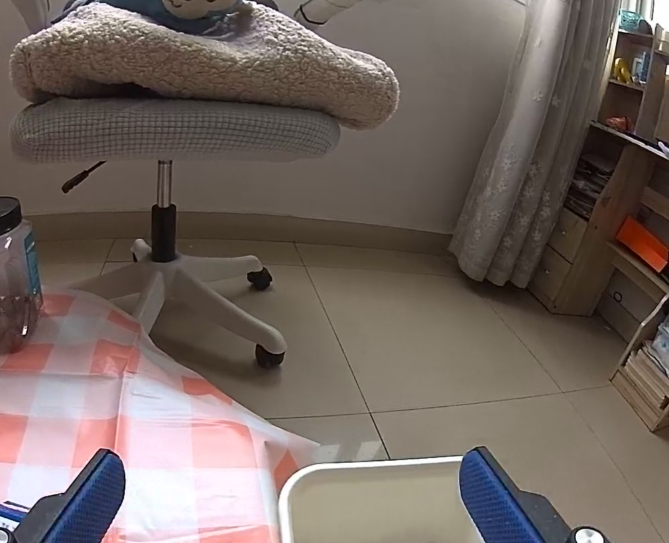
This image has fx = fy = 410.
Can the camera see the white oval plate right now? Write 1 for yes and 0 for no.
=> 0
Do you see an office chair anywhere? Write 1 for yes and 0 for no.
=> 1
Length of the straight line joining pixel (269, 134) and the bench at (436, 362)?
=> I can't tell, because I don't see any bench.
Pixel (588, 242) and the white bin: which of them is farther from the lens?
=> pixel (588, 242)
